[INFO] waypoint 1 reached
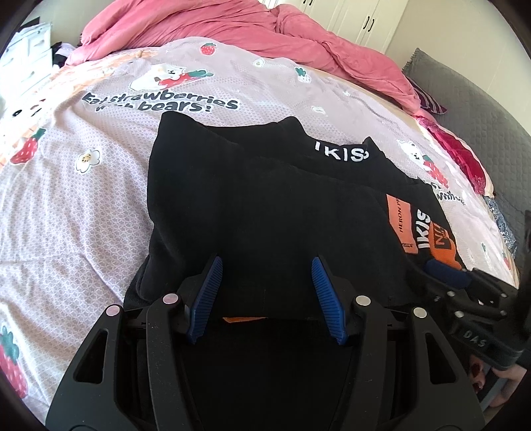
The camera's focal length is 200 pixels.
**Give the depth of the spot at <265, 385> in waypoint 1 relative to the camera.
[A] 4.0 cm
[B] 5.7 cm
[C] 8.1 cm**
[C] 8.1 cm

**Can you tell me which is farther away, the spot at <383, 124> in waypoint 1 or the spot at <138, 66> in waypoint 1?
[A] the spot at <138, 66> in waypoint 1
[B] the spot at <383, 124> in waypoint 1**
[B] the spot at <383, 124> in waypoint 1

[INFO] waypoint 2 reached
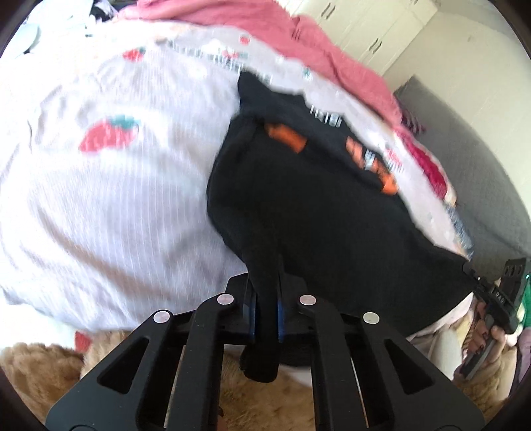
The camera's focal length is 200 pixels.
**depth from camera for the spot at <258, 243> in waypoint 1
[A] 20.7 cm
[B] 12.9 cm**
[B] 12.9 cm

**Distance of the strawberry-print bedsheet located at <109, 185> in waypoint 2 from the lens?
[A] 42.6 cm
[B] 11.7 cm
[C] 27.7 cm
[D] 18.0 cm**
[B] 11.7 cm

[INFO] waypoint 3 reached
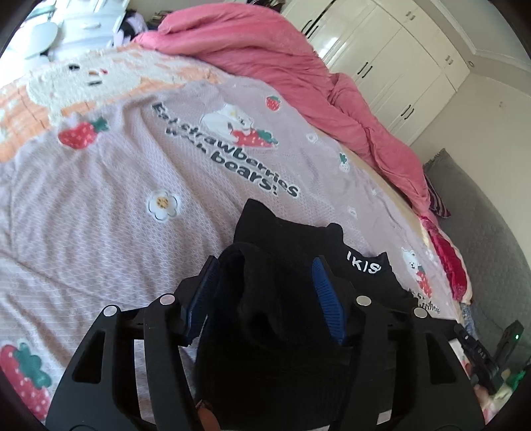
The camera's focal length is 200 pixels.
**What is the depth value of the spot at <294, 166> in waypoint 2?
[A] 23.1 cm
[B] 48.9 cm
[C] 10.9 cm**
[A] 23.1 cm

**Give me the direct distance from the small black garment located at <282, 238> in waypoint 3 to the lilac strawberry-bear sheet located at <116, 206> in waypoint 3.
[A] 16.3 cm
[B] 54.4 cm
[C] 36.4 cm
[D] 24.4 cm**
[A] 16.3 cm

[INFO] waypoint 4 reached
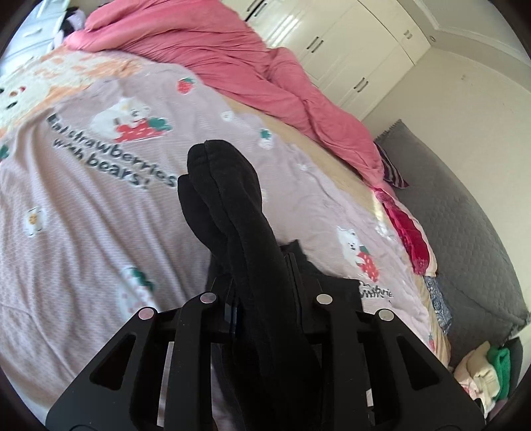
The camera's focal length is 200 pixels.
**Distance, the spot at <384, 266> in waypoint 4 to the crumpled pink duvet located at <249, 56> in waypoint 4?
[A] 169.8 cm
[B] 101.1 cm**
[B] 101.1 cm

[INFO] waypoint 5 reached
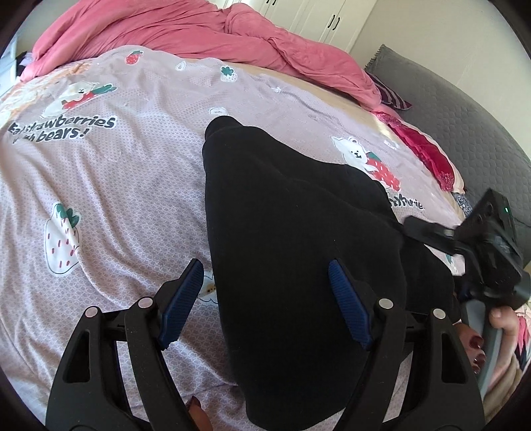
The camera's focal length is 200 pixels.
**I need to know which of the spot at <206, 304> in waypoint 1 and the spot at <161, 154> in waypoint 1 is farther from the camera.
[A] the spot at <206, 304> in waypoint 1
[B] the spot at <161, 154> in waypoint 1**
[B] the spot at <161, 154> in waypoint 1

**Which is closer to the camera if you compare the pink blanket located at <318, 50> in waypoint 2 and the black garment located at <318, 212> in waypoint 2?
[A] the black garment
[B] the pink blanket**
[A] the black garment

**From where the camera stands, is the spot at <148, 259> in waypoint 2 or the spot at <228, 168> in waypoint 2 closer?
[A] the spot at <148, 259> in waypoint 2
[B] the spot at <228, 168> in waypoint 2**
[A] the spot at <148, 259> in waypoint 2

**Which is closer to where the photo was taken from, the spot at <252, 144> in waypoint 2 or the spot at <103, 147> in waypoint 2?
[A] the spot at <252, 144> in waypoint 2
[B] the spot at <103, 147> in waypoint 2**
[B] the spot at <103, 147> in waypoint 2

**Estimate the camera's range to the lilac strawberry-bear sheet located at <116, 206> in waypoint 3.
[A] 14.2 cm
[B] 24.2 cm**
[A] 14.2 cm

